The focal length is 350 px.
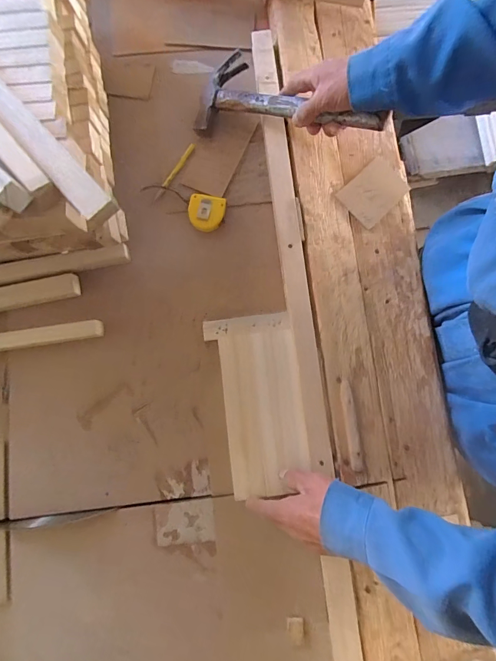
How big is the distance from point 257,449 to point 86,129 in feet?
1.522

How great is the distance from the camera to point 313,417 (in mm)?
480

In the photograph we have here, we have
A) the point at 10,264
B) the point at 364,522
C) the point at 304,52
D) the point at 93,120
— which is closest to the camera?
the point at 364,522

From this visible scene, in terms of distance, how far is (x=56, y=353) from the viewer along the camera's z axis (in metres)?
0.506

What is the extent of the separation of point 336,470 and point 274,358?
0.564 feet

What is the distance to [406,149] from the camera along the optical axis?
4.092 feet

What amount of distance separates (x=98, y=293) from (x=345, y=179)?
41.8 cm

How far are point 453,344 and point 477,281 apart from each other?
182 mm

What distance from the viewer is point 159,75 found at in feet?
1.849

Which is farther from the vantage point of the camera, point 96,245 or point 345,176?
point 345,176

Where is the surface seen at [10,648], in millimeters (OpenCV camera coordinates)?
(-317, 424, 466)

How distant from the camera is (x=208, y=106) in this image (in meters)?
0.530

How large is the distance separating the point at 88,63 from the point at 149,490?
597 mm

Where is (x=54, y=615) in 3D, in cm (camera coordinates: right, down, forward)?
(-26.9, 39.5, 48.5)

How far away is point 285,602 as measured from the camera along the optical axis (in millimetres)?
491

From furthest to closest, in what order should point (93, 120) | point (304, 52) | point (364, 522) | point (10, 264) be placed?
1. point (304, 52)
2. point (10, 264)
3. point (93, 120)
4. point (364, 522)

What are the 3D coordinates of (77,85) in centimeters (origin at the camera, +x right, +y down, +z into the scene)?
(-21.2, -30.5, 42.3)

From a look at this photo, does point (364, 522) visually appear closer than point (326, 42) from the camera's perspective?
Yes

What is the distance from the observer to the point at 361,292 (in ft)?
1.677

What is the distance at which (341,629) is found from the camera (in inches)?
17.60

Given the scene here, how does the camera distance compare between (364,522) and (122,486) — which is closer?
(364,522)

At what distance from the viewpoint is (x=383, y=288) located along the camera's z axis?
51.7 cm

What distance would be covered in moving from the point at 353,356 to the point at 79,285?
418mm
